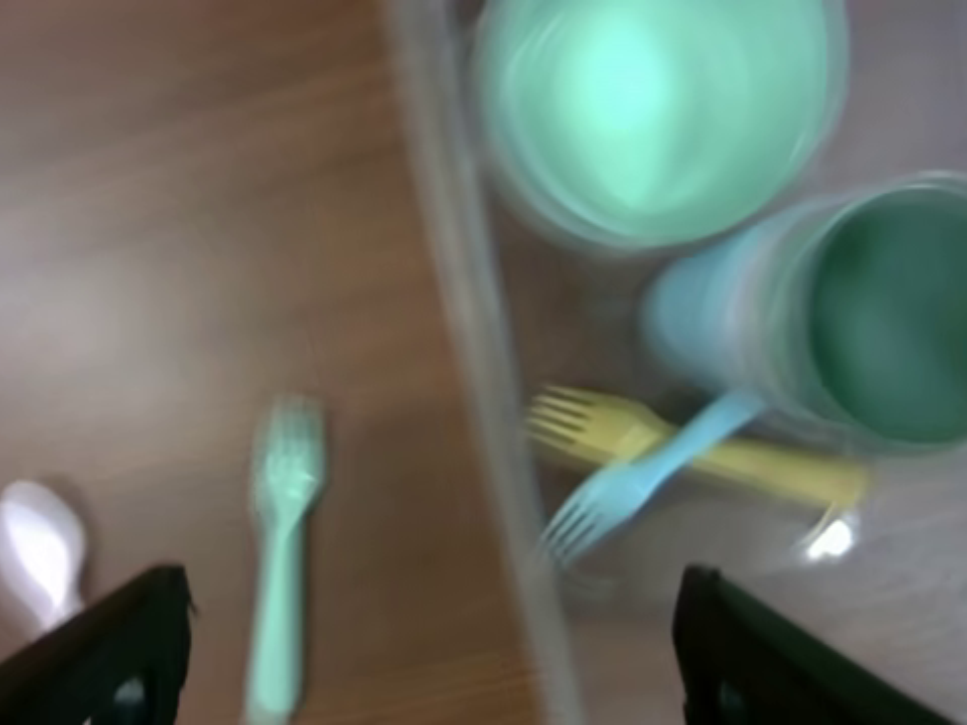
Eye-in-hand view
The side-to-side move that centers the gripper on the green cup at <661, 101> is 9.0 centimeters right.
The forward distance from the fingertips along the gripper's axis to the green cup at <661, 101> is 20.9 centimeters.
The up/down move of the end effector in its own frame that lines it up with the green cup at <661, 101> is 5.2 centimeters up.
